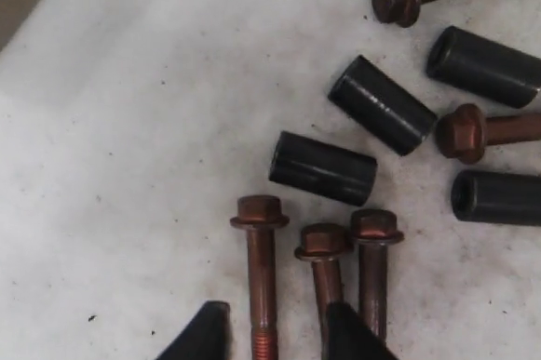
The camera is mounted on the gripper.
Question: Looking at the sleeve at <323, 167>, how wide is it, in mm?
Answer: 17 mm

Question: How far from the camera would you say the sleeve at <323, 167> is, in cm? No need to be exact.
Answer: 15 cm

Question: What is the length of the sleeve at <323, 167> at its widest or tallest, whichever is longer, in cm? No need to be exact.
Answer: 3 cm

